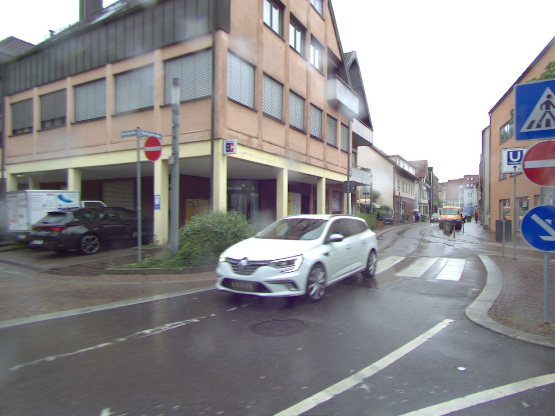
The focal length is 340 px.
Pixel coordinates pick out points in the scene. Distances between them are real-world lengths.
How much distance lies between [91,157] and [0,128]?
35.9ft

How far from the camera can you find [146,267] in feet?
27.0

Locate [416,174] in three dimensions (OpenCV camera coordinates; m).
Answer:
(26.85, -6.12, 64.15)

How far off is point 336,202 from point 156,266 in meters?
20.3

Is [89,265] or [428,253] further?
[428,253]

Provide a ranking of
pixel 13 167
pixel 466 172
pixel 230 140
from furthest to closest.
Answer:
pixel 13 167
pixel 230 140
pixel 466 172

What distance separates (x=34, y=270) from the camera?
8.71m

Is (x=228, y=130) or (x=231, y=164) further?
(x=231, y=164)

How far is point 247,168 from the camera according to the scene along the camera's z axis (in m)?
15.3

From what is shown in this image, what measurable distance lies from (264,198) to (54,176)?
12.6m

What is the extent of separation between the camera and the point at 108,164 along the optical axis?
14786mm

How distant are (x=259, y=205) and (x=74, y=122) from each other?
9457mm

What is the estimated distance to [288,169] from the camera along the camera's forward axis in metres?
15.1

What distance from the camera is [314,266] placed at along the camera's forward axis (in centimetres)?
571

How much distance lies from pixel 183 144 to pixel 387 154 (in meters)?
38.9

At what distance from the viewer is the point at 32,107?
55.1ft

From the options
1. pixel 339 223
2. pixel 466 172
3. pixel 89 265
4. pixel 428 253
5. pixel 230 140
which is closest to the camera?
pixel 466 172

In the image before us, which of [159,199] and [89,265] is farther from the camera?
[159,199]

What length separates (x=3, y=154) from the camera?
18193 mm

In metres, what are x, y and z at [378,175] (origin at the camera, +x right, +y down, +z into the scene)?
(13.67, -4.26, 45.33)

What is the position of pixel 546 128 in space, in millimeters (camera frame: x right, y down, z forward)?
(3495, -996, 4199)

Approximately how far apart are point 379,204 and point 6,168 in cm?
3264

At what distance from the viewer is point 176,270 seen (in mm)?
8190
